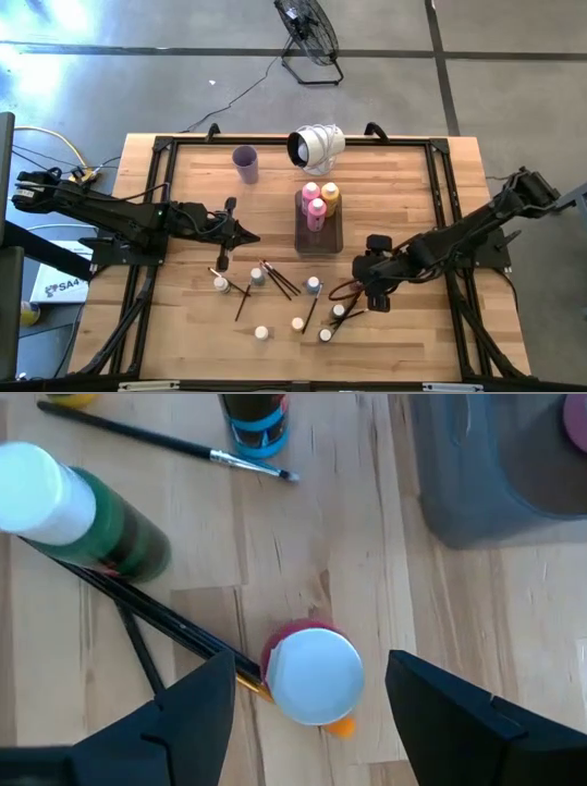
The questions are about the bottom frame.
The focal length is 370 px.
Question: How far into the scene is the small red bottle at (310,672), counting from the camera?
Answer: Around 10.3 cm

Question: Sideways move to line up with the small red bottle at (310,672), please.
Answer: 0.2 cm to the left

